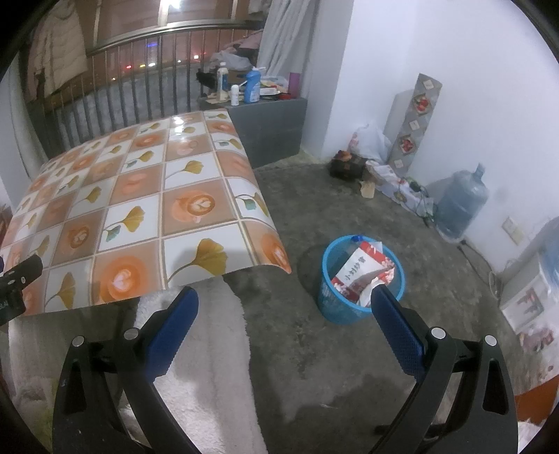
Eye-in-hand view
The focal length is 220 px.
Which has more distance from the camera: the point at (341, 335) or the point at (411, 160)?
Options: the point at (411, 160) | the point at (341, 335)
the point at (411, 160)
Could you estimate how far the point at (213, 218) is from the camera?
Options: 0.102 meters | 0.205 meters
0.205 meters
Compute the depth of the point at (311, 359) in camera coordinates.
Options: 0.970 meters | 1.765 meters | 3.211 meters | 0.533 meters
0.533 meters
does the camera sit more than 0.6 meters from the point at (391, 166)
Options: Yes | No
Yes
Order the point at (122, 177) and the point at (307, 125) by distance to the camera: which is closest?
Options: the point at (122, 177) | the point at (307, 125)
the point at (122, 177)
